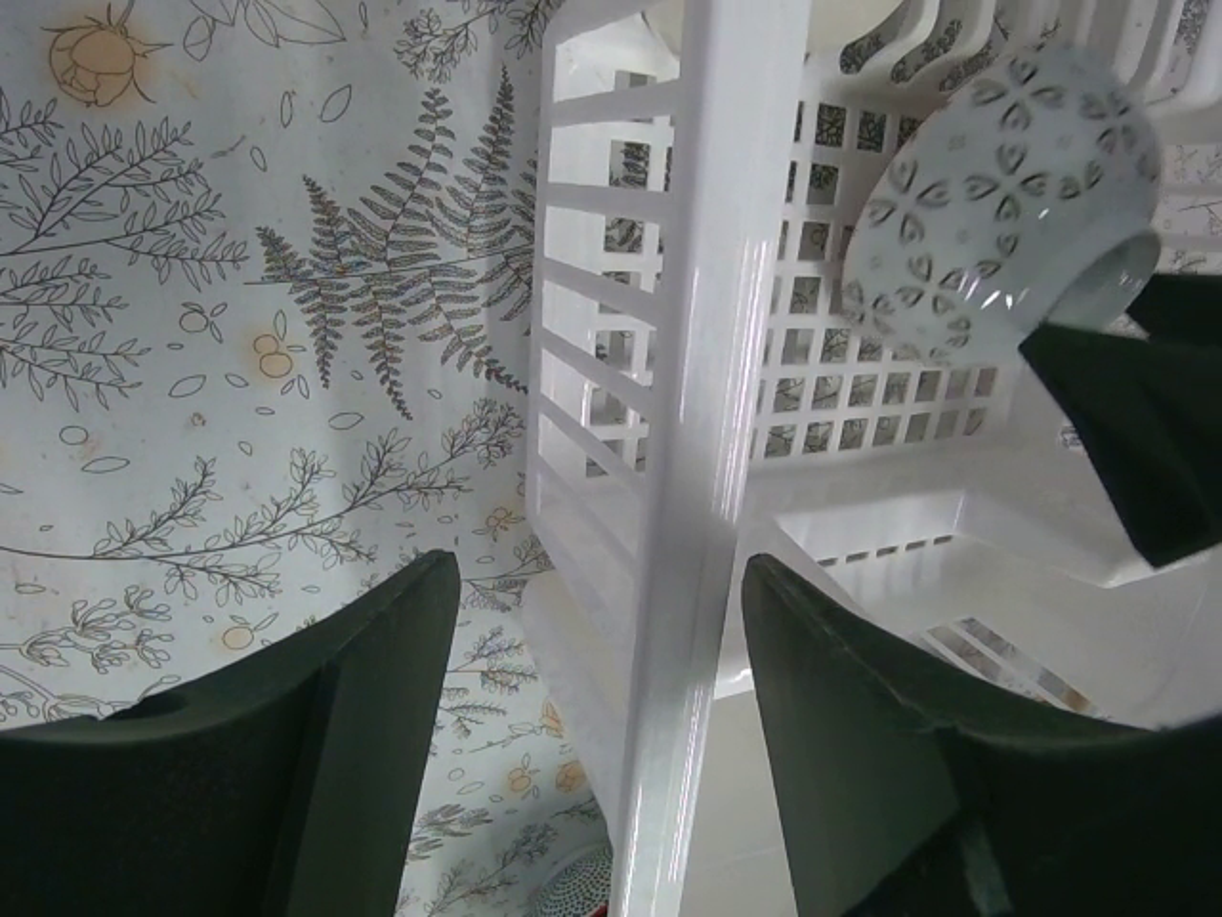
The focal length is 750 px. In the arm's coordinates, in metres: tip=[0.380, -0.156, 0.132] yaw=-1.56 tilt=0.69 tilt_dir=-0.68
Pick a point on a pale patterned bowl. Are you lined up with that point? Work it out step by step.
Pale patterned bowl: pixel (1003, 224)
Where the gripper would land if lowered vertically: (596, 563)
Error right in the picture: about 0.154 m
Error up in the picture: about 0.061 m
Picture right, in the arm's axes = (cos(yaw), sin(yaw)) = (cos(-1.56), sin(-1.56)) = (0.011, -1.000)
Picture up, in the arm's axes = (-sin(yaw), cos(yaw)) = (1.000, 0.011)
Move = error right * picture right + error up * picture up = 0.154 * (0.011, -1.000) + 0.061 * (1.000, 0.011) = (0.063, -0.153) m
Target = tip + move = (0.380, -0.156) + (0.063, -0.153) = (0.443, -0.309) m
Distance to move = sqrt(0.063^2 + (-0.153)^2) = 0.165 m
Lined up (within 0.02 m)? 0.165 >= 0.02, so no
